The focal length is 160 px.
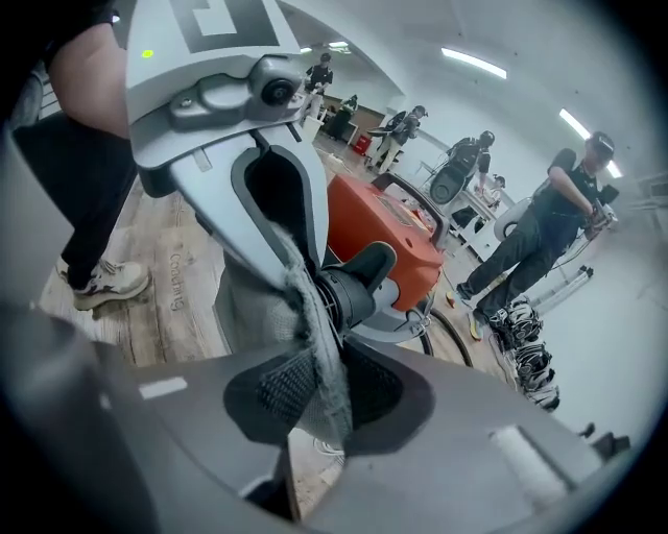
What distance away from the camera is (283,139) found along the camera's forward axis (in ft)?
0.340

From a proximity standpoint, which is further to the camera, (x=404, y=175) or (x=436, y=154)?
(x=404, y=175)

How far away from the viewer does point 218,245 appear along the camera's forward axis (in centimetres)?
49.7

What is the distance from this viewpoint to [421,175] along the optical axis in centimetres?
341.2

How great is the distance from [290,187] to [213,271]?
48.3 centimetres

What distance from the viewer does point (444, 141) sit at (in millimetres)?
2800

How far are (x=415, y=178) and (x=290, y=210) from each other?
454.7 centimetres

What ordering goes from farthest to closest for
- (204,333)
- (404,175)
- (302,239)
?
1. (404,175)
2. (204,333)
3. (302,239)

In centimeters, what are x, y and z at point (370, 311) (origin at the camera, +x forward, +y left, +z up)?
(15.4, -3.7, -5.1)

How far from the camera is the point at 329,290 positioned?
136 mm

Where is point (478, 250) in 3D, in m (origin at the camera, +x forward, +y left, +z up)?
(2.915, -3.367, 0.241)

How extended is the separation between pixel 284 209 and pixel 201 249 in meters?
0.531

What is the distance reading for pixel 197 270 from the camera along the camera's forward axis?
1.345ft

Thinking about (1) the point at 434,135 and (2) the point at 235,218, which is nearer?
(2) the point at 235,218

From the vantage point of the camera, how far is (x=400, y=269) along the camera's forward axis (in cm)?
16.7

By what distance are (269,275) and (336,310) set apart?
63 mm

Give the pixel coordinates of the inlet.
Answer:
(351, 290)

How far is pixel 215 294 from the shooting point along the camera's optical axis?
401 millimetres
